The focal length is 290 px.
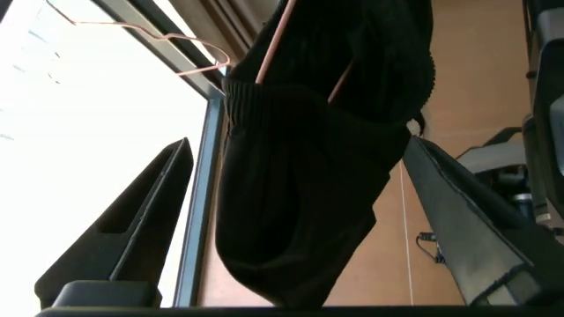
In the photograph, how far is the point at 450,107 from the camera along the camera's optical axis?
1.24 metres

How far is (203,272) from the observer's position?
1460 millimetres

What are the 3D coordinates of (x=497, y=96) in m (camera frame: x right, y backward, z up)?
(0.912, -1.177, 0.267)

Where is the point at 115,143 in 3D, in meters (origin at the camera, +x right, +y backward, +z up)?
(-0.679, -1.172, 0.067)

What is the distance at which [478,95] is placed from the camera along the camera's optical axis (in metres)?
1.21

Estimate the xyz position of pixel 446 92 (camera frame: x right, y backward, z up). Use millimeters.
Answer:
(747, -1265, 301)

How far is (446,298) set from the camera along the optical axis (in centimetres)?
102.9

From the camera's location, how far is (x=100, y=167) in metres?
1.10

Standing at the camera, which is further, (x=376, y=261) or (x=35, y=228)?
(x=376, y=261)

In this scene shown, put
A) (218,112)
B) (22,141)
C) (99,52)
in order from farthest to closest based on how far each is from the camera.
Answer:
1. (218,112)
2. (99,52)
3. (22,141)

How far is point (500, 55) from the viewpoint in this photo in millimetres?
1229

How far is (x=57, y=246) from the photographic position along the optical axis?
948mm

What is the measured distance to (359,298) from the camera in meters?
1.14

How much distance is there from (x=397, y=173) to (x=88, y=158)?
4.079 ft

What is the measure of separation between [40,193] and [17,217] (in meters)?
0.09

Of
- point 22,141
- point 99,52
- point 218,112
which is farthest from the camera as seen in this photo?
point 218,112

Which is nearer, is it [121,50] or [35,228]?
[35,228]

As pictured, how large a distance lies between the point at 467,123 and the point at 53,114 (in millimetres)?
1568

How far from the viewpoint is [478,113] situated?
46.58 inches

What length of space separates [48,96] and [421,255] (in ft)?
4.77

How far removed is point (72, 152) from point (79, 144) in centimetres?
3.9

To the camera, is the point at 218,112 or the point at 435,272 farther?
the point at 218,112

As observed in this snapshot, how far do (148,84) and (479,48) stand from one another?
153.9 cm
